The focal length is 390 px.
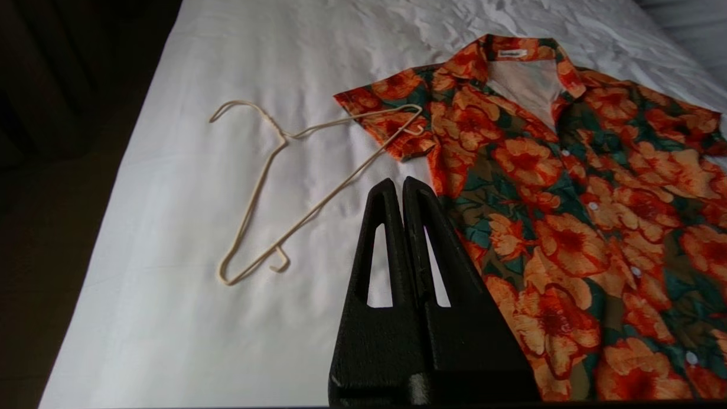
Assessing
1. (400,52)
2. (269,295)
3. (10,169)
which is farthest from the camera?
(10,169)

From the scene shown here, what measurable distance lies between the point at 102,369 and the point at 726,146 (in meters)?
0.942

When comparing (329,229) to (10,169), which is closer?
(329,229)

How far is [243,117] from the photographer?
0.542 meters

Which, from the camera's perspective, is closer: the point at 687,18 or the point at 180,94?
the point at 180,94

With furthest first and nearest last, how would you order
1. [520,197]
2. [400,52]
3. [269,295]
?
[400,52], [520,197], [269,295]

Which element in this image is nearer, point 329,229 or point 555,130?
point 329,229

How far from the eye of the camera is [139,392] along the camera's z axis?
0.316 metres

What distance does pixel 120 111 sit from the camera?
135.3cm

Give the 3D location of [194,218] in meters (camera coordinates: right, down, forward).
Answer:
(-0.190, 0.016, 0.426)

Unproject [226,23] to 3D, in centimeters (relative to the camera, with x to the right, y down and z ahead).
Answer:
(-24.8, -32.5, 68.5)

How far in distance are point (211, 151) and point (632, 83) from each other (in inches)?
31.26

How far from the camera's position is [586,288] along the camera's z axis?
449mm

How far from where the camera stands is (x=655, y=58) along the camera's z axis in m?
0.867

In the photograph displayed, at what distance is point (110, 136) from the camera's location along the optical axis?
126.9 cm

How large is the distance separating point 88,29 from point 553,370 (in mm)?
1616

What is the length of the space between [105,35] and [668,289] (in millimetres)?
1742

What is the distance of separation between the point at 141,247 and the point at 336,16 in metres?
0.586

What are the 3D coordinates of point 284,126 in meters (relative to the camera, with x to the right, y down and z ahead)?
(-0.114, -0.112, 0.549)

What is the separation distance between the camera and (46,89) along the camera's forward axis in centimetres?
101.6

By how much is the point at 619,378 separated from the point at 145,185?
0.563 meters

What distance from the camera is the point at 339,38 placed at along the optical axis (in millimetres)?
715

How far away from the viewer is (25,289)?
0.919 meters
